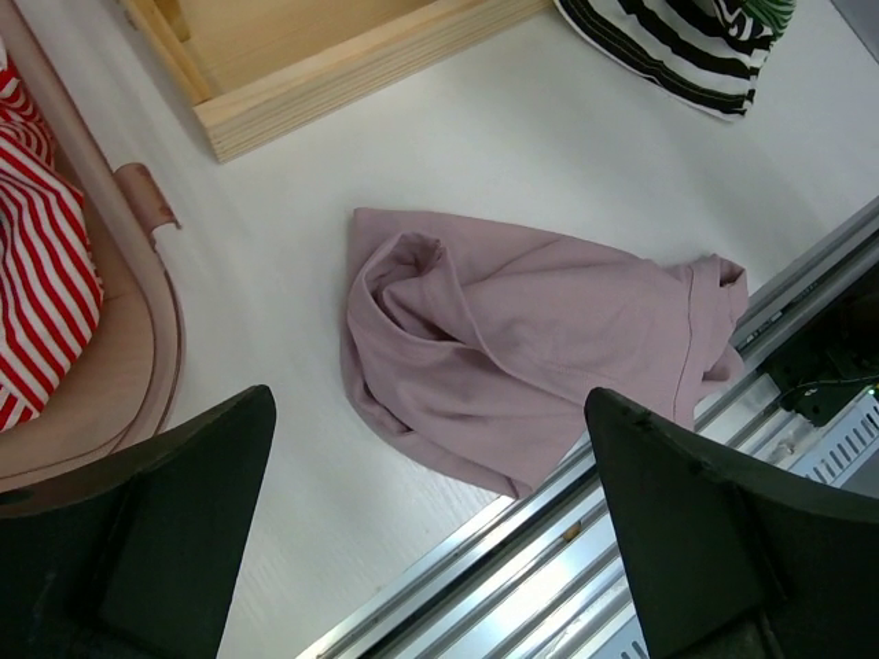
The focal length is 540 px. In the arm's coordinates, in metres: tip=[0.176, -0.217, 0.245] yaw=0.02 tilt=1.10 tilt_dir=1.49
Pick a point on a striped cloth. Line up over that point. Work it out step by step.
Striped cloth: pixel (50, 284)
Spot straight below the gripper: (370, 434)
Offset right in the picture ≈ -0.183 m
Offset up in the picture ≈ 0.074 m
Picture right, in the arm's axes = (cos(yaw), sin(yaw)) = (cos(0.02), sin(0.02)) = (1.000, 0.020)
Picture up, in the arm's axes = (-sin(yaw), cos(yaw)) = (-0.020, 1.000)
Move = offset right × picture right + offset up × picture up = -0.183 × (1.000, 0.020) + 0.074 × (-0.020, 1.000) = (-0.184, 0.070) m
Target = tip + move = (0.176, -0.217) + (-0.184, 0.070) = (-0.008, -0.147) m
Length of the move = √((-0.184)² + 0.070²) = 0.197 m
Lined up before the move (within 0.02 m)? 0.197 ≥ 0.02, so no
